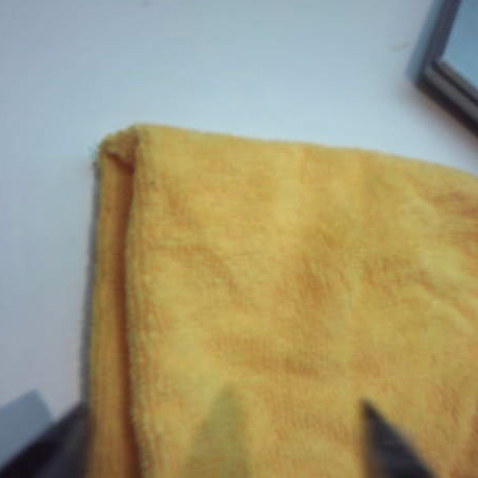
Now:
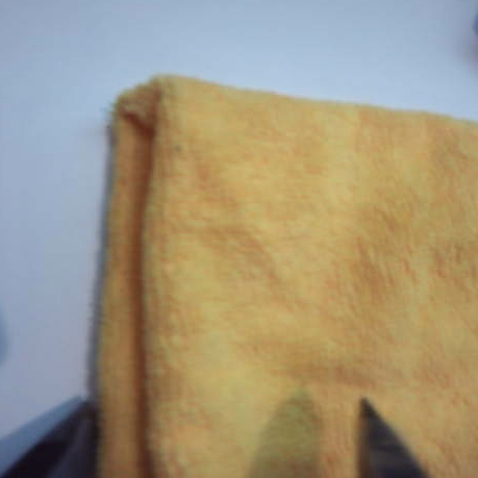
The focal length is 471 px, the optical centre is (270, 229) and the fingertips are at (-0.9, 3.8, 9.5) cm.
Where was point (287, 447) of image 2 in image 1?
[244, 423]
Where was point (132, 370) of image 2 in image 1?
[118, 361]
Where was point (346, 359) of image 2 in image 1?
[293, 352]
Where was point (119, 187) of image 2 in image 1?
[104, 213]
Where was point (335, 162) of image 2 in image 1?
[283, 191]
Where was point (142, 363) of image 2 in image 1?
[126, 355]
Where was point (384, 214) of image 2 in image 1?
[324, 233]
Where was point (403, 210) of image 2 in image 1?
[339, 230]
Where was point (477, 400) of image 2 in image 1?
[402, 386]
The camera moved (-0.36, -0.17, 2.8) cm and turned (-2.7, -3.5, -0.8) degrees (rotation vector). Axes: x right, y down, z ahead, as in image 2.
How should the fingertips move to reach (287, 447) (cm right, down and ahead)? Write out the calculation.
In image 1: (244, 423)
Lens distortion: small
Without the rotation = (244, 423) rotated by (2.7, 3.5, 0.8) degrees = (271, 397)
Disparity in y = 397 − 447 = -50 px
Pixels from centre = 397 − 229 = 168 px
Depth = (focal length × move down − pixels from centre × move ahead) / disparity = (471 × (-0.17) − 168 × 2.8) / (-50) = (-80.07 − 470.4) / (-50) = -550.47 / (-50) = 11.0 cm
Right of the camera = (x − centre x) × depth / focal length = (287 − 270) × 11.0 / 471 = 0.4 cm
Down from the camera = (y − centre y) × depth / focal length = (447 − 229) × 11.0 / 471 = 5.1 cm
From the fingertips = (right, down, depth) − fingertips = (0.4, 5.1, 11.0) − (-0.9, 3.8, 9.5) = (1.3, 1.3, 1.5) cm
Between the fingers? no
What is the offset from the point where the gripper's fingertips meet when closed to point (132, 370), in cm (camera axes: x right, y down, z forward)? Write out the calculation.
In image 1: (118, 361)
Lens distortion: small
Without the rotation = (118, 361) rotated by (2.7, 3.5, 0.8) degrees = (149, 333)
Disparity in y = 333 − 370 = -37 px
Pixels from centre = 333 − 229 = 104 px
Depth = (focal length × move down − pixels from centre × move ahead) / disparity = (471 × (-0.17) − 104 × 2.8) / (-37) = (-80.07 − 291.2) / (-37) = -371.27 / (-37) = 10.0 cm
Right of the camera = (x − centre x) × depth / focal length = (132 − 270) × 10.0 / 471 = -2.9 cm
Down from the camera = (y − centre y) × depth / focal length = (370 − 229) × 10.0 / 471 = 3.0 cm
From the fingertips = (right, down, depth) − fingertips = (-2.9, 3.0, 10.0) − (-0.9, 3.8, 9.5) = (-2.0, -0.8, 0.5) cm
Between the fingers? maybe
